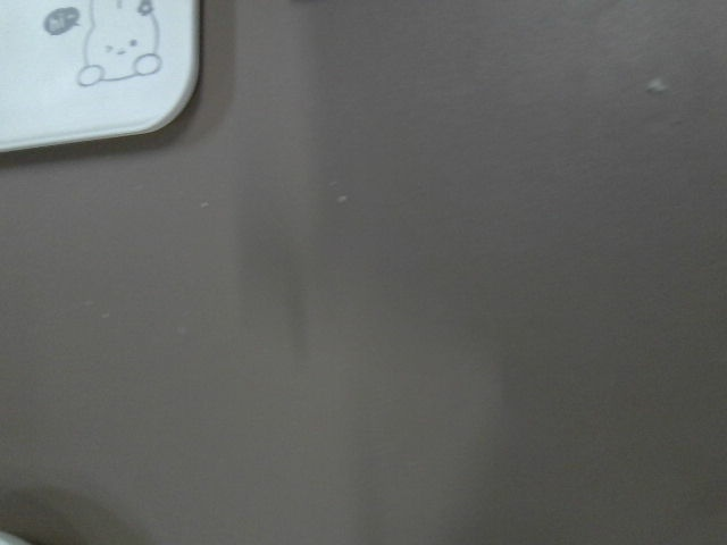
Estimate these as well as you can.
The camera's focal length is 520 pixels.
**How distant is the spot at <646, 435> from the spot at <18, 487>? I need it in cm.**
The distance is about 35.5 cm.

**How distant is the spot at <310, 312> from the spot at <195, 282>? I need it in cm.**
The distance is about 6.9 cm.

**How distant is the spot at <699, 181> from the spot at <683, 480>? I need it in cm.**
The distance is about 11.5 cm.

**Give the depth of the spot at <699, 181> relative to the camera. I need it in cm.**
The depth is 19.7 cm.

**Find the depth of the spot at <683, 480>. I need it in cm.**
20.0 cm or so.

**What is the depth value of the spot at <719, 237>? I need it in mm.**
Estimated at 195 mm.

